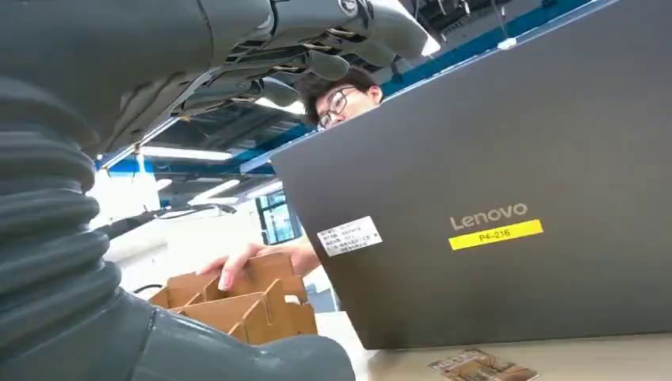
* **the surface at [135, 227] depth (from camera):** 66.0 centimeters.
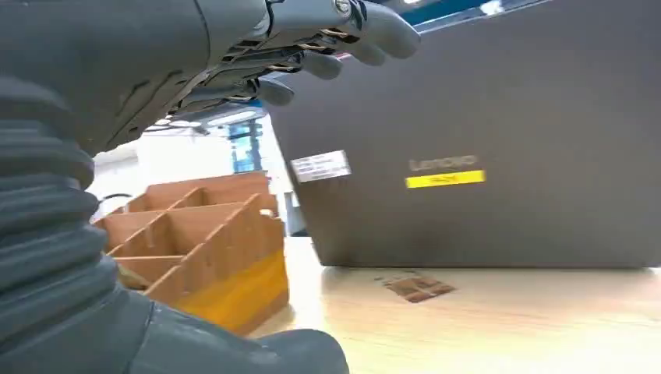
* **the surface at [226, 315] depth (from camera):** 26.9 centimeters.
